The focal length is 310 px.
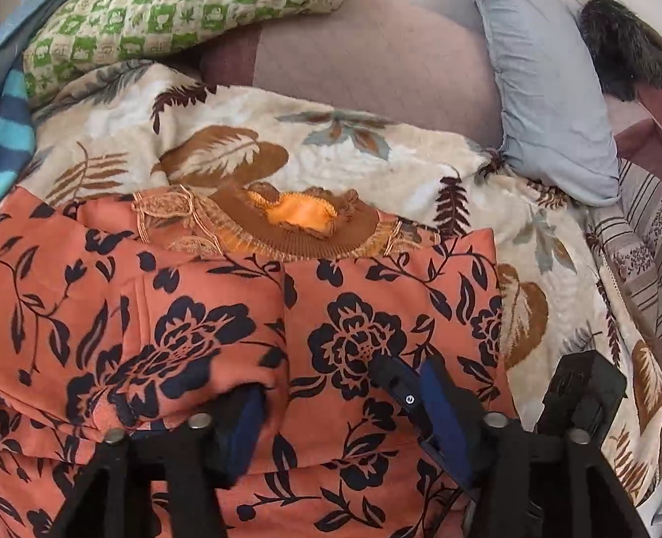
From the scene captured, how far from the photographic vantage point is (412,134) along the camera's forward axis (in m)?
0.403

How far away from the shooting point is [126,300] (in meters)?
0.170

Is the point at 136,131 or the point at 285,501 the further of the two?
the point at 136,131

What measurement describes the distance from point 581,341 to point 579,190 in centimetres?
29.4

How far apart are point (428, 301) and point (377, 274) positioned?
0.159 feet

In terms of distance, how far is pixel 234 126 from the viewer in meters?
0.337

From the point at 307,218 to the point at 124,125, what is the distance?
0.279m

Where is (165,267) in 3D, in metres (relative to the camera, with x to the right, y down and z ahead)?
(-0.114, -0.002, 0.188)

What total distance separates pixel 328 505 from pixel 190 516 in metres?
0.140

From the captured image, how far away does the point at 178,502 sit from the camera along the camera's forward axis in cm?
4.4

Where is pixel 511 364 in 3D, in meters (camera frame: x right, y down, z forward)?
(0.181, 0.095, 0.256)

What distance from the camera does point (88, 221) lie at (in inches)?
7.50

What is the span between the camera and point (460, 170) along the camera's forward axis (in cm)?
37.0

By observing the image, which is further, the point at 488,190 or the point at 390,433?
the point at 488,190

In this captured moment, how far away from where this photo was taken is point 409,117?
1.554 ft

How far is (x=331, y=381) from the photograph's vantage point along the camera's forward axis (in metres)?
0.195

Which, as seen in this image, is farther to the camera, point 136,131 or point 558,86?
point 558,86

